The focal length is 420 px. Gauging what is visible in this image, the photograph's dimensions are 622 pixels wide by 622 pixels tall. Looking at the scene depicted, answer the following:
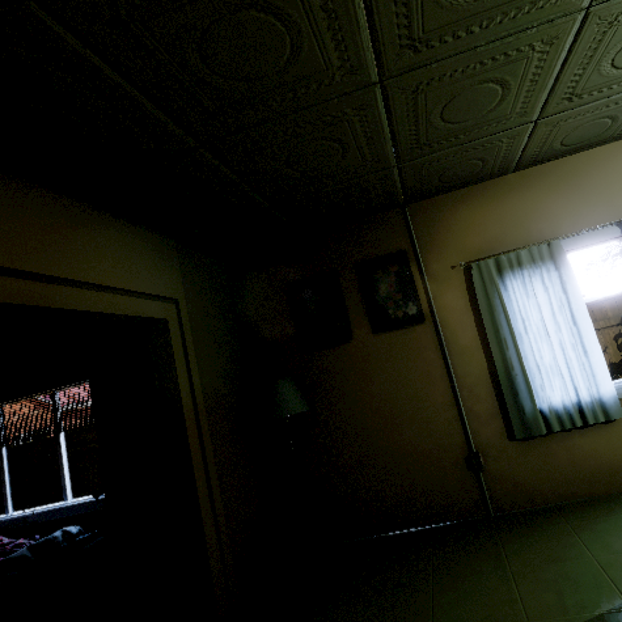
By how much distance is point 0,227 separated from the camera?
2080mm

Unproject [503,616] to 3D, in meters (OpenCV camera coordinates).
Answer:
(1.04, 1.63, 2.21)

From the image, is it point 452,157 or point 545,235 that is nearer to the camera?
point 452,157

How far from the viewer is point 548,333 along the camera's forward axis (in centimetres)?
336

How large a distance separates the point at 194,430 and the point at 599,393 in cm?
317

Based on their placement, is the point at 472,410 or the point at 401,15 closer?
the point at 401,15

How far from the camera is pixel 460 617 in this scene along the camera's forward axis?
2311mm

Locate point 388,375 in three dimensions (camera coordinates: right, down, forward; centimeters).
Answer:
(72, 58, 378)

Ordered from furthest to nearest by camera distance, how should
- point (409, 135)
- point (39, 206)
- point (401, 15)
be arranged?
point (409, 135) > point (39, 206) > point (401, 15)

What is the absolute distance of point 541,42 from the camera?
1956 millimetres

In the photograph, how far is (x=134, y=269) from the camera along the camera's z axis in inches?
115

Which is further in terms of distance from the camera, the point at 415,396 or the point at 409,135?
the point at 415,396

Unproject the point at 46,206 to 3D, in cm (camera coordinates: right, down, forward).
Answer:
(-139, -56, 236)

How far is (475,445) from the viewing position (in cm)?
352

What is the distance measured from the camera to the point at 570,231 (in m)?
3.42

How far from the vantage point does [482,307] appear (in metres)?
3.54

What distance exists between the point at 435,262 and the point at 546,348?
120 centimetres

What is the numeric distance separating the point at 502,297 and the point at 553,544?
185 cm

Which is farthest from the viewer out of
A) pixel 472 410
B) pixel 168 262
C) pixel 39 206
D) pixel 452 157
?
pixel 472 410

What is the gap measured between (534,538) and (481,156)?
2.84m

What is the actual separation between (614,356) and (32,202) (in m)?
8.81

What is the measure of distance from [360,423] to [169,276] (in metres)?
2.06

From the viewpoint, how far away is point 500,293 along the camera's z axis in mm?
3498
